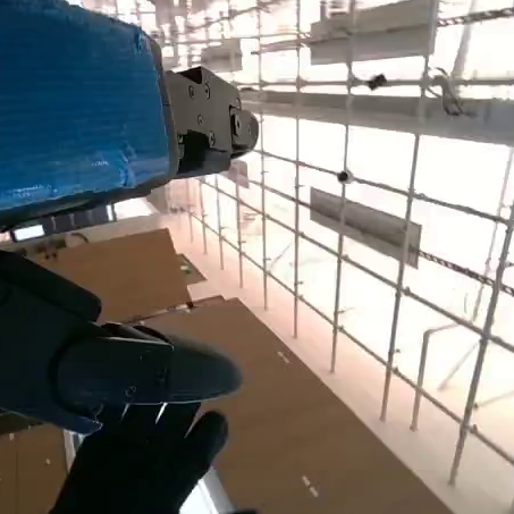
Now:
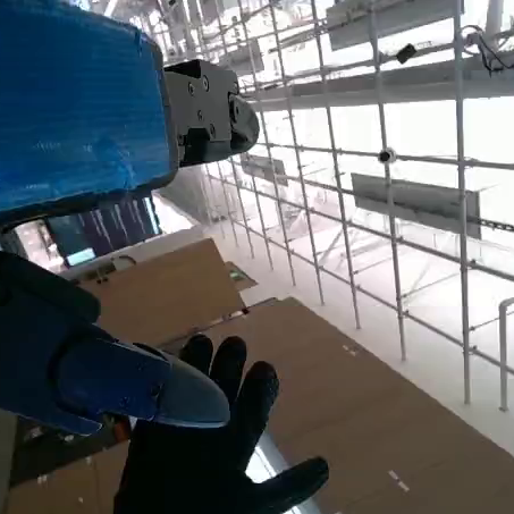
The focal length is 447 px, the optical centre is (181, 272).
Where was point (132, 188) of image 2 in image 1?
on the gripper
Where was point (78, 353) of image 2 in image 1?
on the gripper
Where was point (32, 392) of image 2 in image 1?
on the gripper
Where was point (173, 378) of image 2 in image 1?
on the gripper
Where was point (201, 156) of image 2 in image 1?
on the gripper
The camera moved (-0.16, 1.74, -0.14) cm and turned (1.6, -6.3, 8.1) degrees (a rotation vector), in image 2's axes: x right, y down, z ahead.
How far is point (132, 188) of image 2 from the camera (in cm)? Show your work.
Same point in image 1: it moves with the camera, so can't triangulate
Estimated depth: about 7.2 cm
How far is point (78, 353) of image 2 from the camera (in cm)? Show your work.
Same point in image 1: it moves with the camera, so can't triangulate
Estimated depth: about 7.5 cm
